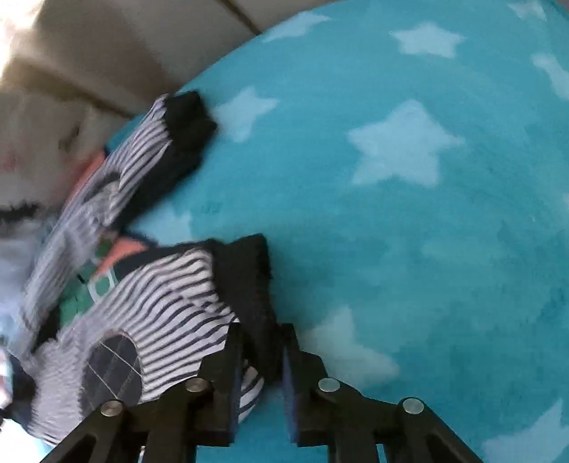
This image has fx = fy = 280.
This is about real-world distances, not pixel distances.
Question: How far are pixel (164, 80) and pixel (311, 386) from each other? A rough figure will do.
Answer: Close to 37 cm.

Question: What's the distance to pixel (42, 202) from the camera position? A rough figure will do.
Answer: It's 29 cm away.

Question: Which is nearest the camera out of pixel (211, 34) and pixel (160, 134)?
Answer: Pixel (160, 134), it seems.

